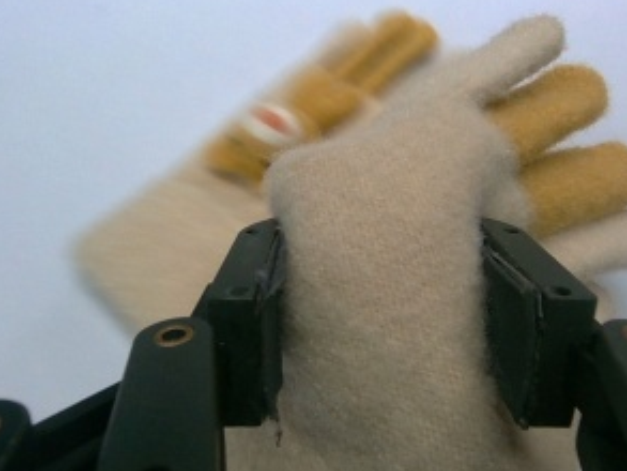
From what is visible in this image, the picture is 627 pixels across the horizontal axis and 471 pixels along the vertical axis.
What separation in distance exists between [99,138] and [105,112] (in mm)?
19

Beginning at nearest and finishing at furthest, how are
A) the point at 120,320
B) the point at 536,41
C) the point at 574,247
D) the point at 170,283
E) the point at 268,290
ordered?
the point at 268,290, the point at 536,41, the point at 574,247, the point at 170,283, the point at 120,320

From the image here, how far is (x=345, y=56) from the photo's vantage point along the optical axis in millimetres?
225

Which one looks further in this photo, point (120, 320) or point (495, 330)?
point (120, 320)

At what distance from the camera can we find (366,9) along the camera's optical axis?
274 mm

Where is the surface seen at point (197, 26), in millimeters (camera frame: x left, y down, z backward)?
(70, -126, -283)

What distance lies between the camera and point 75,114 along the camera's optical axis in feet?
0.823

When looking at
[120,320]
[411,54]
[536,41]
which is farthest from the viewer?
[411,54]

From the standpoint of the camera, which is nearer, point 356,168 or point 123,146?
point 356,168

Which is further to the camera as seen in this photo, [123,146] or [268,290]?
[123,146]

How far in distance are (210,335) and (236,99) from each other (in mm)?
196

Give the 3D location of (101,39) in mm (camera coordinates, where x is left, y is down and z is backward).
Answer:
(128, -119, -286)

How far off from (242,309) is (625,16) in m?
0.279

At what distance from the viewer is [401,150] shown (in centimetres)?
9.2

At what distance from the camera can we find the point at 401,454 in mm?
81

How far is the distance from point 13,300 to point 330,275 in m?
0.165

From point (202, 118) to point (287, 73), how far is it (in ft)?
0.172

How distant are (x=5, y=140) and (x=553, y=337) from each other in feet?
0.891

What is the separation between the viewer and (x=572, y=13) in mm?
247

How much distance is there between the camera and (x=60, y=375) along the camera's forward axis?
172 millimetres

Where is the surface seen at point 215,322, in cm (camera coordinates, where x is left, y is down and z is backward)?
(1.5, 1.3, -7.2)

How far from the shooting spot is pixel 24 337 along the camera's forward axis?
18.2cm

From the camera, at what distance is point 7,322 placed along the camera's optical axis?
18.7 centimetres
